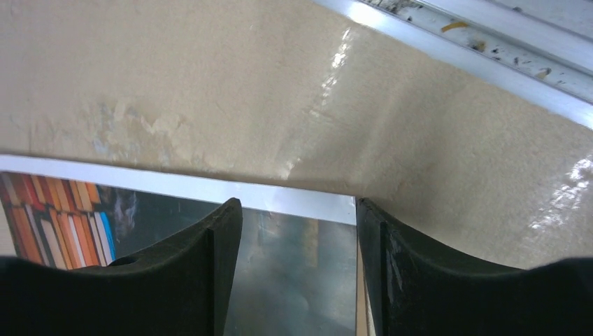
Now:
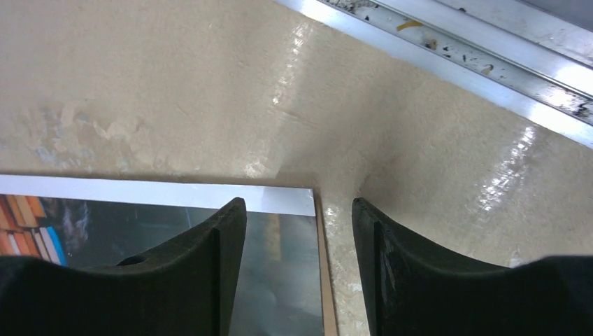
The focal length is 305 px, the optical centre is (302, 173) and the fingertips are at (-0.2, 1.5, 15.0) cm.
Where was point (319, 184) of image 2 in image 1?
[351, 189]
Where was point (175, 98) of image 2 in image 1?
[215, 96]
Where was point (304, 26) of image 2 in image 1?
[342, 26]
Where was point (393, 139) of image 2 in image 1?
[430, 145]
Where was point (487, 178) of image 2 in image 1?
[536, 192]
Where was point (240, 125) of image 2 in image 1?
[275, 125]
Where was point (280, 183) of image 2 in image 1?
[311, 186]
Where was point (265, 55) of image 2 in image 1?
[302, 56]
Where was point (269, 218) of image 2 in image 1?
[308, 222]
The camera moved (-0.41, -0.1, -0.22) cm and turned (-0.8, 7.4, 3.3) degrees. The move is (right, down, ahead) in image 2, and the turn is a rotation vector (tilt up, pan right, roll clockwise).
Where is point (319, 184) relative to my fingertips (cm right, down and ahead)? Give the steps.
In image 1: (351, 189)
Lens distortion: small
Corrected for the turn = (351, 189) rotated by (0.8, -7.4, -3.3) degrees = (312, 183)
Disparity in x = 312 - 319 = -7 px, too small to triangulate
Estimated depth ≈ 15.7 cm
Right of the camera = (x - centre x) × depth / focal length = (319 - 302) × 15.7 / 305 = 0.9 cm
Down from the camera = (y - centre y) × depth / focal length = (184 - 173) × 15.7 / 305 = 0.6 cm
From the fingertips = (right, down, depth) - fingertips = (0.9, 0.6, 15.7) - (-0.2, 1.5, 15.0) = (1.1, -0.9, 0.7) cm
Between the fingers? maybe
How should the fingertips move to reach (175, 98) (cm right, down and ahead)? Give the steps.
In image 1: (215, 96)
Lens distortion: small, but the point shifts too little to triangulate reliably
Estimated depth ≈ 16.9 cm
Right of the camera = (x - centre x) × depth / focal length = (175 - 302) × 16.9 / 305 = -7.0 cm
Down from the camera = (y - centre y) × depth / focal length = (98 - 173) × 16.9 / 305 = -4.2 cm
From the fingertips = (right, down, depth) - fingertips = (-7.0, -4.2, 16.9) - (-0.2, 1.5, 15.0) = (-6.8, -5.7, 1.9) cm
Between the fingers? no
